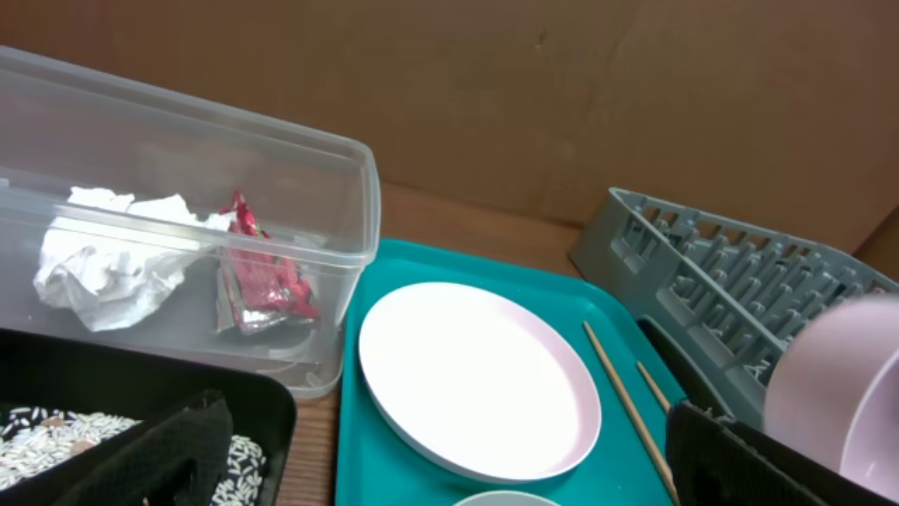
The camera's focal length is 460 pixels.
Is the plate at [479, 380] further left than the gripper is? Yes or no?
no
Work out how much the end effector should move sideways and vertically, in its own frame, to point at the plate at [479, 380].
2.2 cm to the right, then 16.7 cm down
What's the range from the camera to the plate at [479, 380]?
34.8 cm
